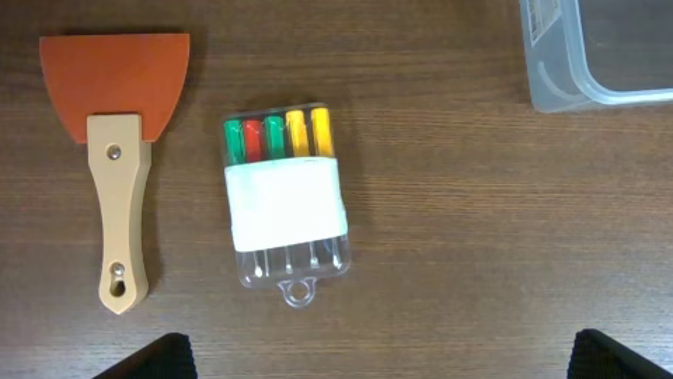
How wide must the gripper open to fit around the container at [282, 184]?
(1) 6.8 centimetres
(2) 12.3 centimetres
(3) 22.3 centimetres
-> (1)
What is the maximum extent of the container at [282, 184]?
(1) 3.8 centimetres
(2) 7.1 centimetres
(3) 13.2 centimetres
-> (3)
